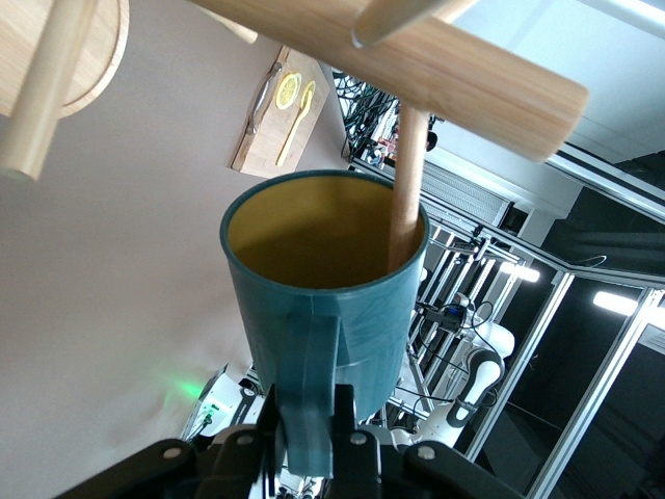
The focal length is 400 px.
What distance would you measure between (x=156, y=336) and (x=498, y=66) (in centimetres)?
69.7

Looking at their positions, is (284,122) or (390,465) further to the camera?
(284,122)

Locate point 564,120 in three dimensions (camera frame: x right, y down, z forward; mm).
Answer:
(61, -36, 106)

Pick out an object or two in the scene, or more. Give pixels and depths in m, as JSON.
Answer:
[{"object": "post", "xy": [468, 73], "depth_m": 0.106}, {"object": "cup", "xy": [322, 281], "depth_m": 0.203}, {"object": "pale peg", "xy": [407, 187], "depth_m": 0.139}]

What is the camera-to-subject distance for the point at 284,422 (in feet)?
0.42

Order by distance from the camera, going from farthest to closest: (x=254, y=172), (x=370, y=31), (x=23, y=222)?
(x=254, y=172)
(x=23, y=222)
(x=370, y=31)

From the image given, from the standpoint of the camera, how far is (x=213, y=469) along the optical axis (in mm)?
99

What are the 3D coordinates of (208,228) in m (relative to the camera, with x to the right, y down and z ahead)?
(-0.214, -0.043, 0.675)

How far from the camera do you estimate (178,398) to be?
100.2cm

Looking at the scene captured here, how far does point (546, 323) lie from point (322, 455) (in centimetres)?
185.0

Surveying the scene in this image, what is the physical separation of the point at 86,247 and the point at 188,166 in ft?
0.55

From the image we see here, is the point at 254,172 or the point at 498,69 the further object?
the point at 254,172

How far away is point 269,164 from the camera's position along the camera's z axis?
76.4 cm

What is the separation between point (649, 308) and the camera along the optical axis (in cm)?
131.4

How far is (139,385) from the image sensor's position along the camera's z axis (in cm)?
71.3

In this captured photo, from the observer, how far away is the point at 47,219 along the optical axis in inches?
13.27

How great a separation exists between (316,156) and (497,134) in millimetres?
1049

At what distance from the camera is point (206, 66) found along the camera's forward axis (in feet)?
1.48
